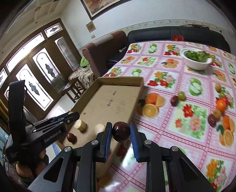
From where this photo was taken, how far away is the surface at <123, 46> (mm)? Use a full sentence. Looking through the camera, the surface at <123, 46> is about 1531 millimetres away.
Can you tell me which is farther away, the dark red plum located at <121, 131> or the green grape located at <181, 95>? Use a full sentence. Depth comparison of the dark red plum located at <121, 131> and the green grape located at <181, 95>: the farther is the green grape.
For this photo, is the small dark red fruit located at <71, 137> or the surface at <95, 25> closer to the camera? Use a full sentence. Of the small dark red fruit located at <71, 137> and the surface at <95, 25>, the camera is closer to the small dark red fruit located at <71, 137>.
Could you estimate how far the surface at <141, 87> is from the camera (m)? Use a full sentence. The surface at <141, 87> lies at roughly 0.267 metres from the camera.
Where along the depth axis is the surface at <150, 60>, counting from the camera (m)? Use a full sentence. The camera sees the surface at <150, 60> at a depth of 0.405 metres.
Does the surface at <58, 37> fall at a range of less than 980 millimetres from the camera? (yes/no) no
